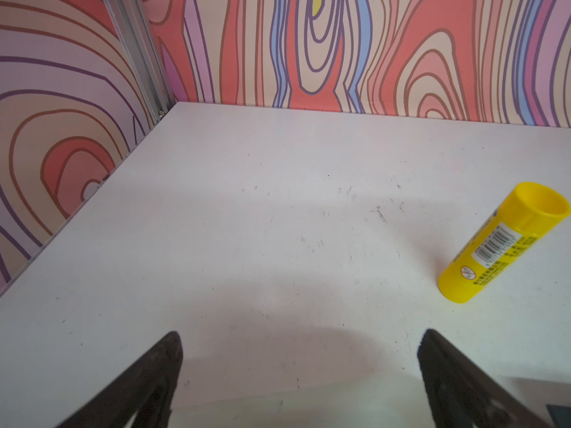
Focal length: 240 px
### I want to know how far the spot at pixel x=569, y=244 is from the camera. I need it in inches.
It's roughly 8.5 inches from the lens.

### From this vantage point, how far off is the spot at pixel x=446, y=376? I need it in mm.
It's 76 millimeters away.

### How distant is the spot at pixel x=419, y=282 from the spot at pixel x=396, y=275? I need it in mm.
approx 18 millimeters

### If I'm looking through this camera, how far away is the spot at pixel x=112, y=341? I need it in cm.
Depth: 17.4 centimeters.

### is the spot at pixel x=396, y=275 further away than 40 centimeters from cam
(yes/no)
No.

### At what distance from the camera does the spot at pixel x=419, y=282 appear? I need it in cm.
19.5 centimeters or so.

